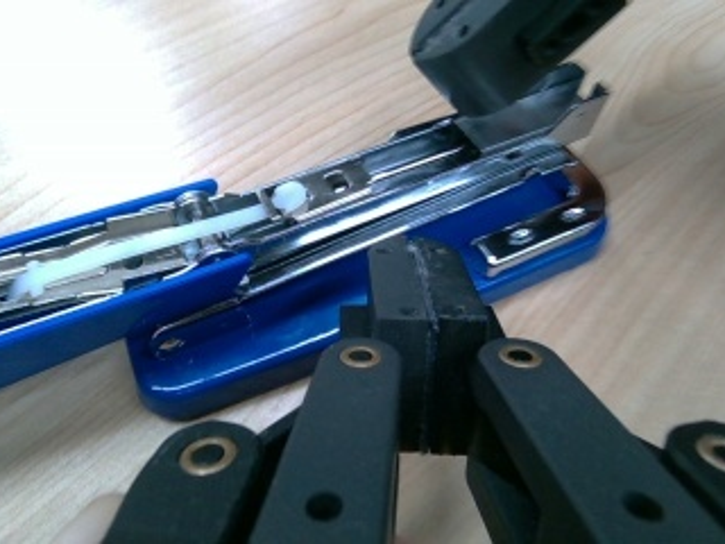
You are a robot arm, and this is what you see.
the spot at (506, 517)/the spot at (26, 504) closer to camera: spot at (506, 517)
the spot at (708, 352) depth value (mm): 128
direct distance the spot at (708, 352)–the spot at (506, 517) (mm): 109
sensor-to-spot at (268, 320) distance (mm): 115
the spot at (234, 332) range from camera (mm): 112
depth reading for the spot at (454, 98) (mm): 108
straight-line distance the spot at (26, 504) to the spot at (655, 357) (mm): 150
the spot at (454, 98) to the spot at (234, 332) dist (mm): 72
